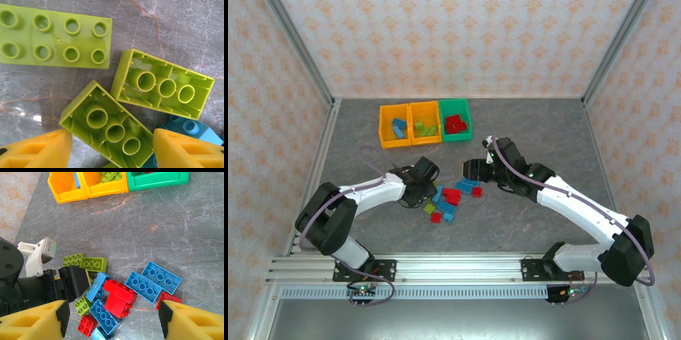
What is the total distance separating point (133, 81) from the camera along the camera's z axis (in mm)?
87

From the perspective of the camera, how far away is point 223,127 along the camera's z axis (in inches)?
5.34

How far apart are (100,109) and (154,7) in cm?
8.1

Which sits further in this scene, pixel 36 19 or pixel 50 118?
pixel 50 118

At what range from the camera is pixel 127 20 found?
0.10m

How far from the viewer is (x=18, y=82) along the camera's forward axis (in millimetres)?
90

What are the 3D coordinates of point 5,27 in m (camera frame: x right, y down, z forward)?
(-0.057, -0.031, 0.074)

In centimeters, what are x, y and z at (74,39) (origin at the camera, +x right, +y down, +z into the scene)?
(-2.1, -2.7, 8.3)

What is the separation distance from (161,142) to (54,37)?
8.8cm

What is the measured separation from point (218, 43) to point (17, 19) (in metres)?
0.15

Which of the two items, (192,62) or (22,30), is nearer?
(22,30)

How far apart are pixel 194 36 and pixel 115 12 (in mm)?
67

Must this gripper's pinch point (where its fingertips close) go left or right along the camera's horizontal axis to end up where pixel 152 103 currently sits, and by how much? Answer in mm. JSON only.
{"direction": "right", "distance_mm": 29}

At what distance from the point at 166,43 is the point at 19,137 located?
13.0 cm

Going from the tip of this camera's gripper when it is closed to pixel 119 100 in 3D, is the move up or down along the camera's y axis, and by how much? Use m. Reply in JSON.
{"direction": "up", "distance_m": 0.025}

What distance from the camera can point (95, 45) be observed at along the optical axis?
0.09 meters

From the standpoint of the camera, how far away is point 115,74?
0.10 metres

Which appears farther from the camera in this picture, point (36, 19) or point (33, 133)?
point (33, 133)

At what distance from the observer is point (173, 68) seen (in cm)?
9.4

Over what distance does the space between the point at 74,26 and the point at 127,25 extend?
0.04 m

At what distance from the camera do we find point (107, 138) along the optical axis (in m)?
0.09

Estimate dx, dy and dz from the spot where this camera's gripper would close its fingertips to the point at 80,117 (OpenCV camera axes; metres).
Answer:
(-0.021, -0.012, 0.002)

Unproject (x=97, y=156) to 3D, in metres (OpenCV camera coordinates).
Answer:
(-0.011, 0.060, 0.114)

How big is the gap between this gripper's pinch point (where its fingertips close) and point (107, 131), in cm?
0.4

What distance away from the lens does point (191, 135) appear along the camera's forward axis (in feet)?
0.31
